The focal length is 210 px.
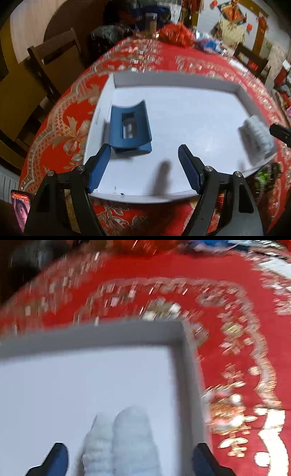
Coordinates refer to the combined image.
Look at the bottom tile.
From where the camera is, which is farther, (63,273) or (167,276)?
(63,273)

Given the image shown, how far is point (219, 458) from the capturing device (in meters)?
0.149

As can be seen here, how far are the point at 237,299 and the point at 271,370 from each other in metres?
0.164

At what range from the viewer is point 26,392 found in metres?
0.223

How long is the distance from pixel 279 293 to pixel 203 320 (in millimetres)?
212

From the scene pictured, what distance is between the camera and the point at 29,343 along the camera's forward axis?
26.3 cm

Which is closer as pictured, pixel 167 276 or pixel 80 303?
pixel 80 303

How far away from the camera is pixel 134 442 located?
128 mm

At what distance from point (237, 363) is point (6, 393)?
0.279 m

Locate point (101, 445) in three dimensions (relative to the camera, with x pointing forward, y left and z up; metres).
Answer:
(0.131, 0.029, -0.058)

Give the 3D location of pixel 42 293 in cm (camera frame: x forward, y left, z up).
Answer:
(46.8, 24.7, 16.9)

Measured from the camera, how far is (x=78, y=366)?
0.795 feet

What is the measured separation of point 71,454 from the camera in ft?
0.529

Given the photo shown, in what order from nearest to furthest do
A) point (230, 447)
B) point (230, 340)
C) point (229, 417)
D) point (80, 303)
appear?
point (230, 447) → point (229, 417) → point (230, 340) → point (80, 303)

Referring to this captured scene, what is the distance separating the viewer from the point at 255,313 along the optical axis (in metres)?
0.296

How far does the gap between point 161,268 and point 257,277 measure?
0.715ft

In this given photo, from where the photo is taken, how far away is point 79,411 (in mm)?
195
